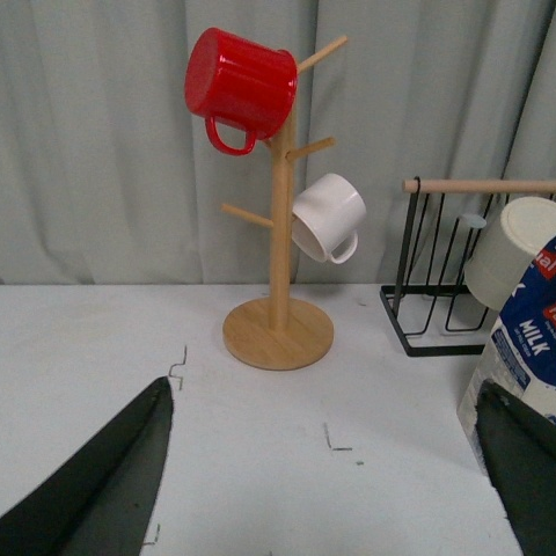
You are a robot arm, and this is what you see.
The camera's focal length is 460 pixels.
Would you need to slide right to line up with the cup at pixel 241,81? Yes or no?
no
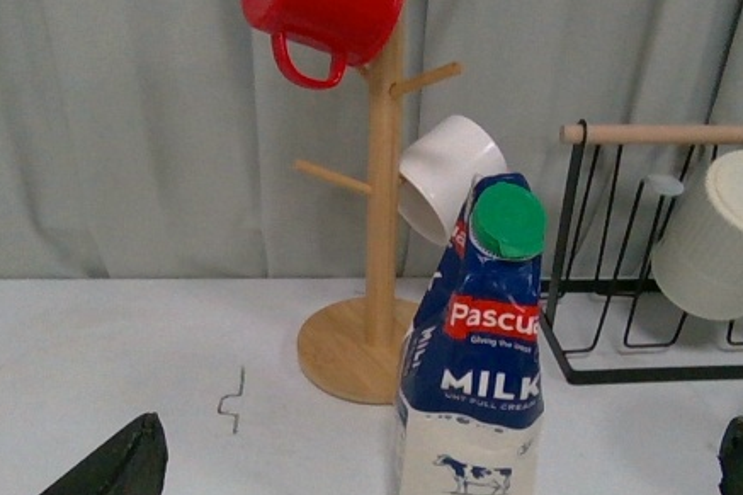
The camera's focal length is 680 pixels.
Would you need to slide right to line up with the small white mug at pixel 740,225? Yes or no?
yes
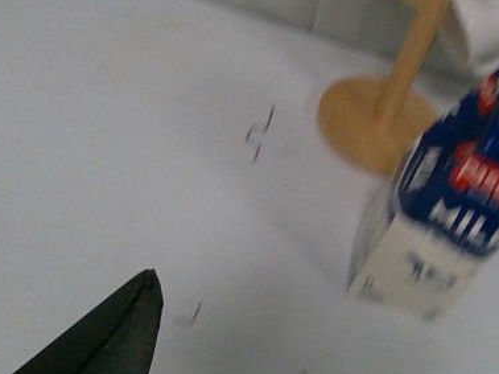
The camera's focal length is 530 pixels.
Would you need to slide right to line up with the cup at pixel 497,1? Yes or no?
yes
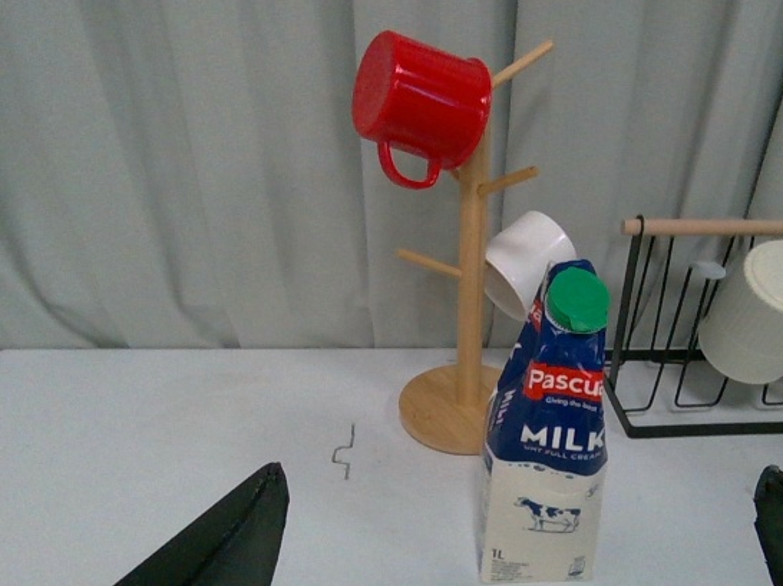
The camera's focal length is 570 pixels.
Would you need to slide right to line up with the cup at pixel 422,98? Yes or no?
no
